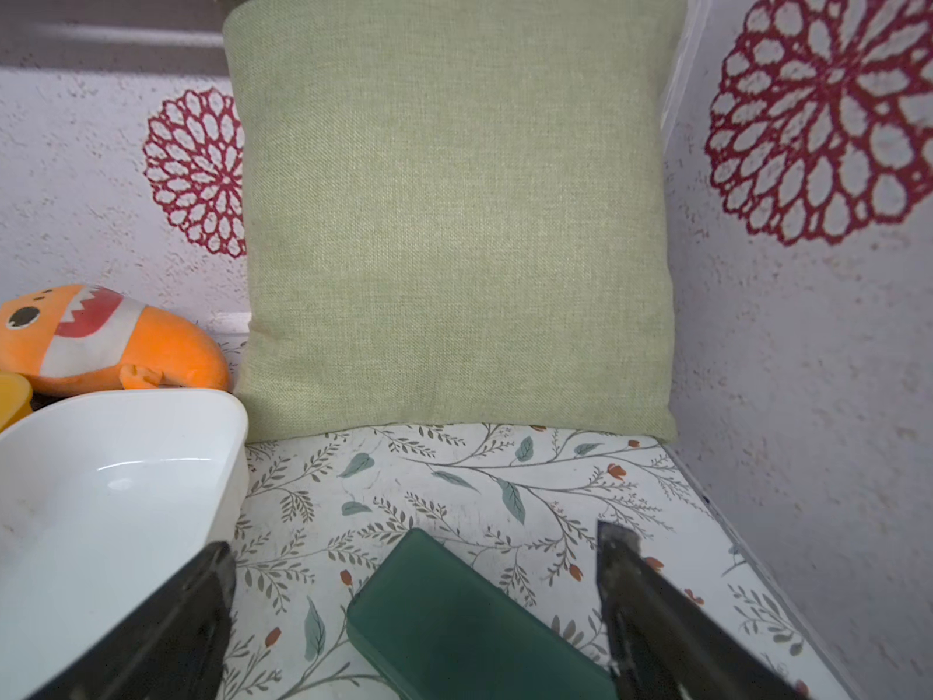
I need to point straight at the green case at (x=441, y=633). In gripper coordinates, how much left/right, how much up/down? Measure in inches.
0.5 inches to the right and 5.9 inches down

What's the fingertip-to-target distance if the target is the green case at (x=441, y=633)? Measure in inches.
6.5 inches

